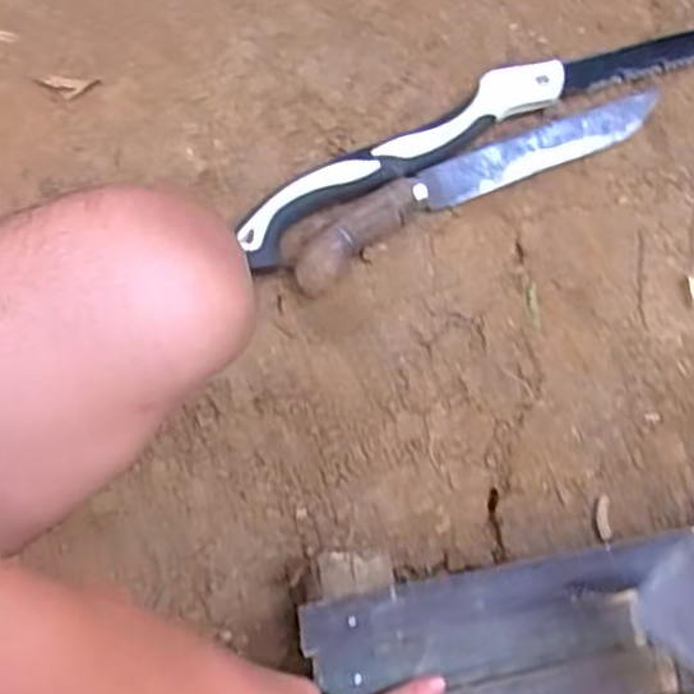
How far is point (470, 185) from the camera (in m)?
0.67
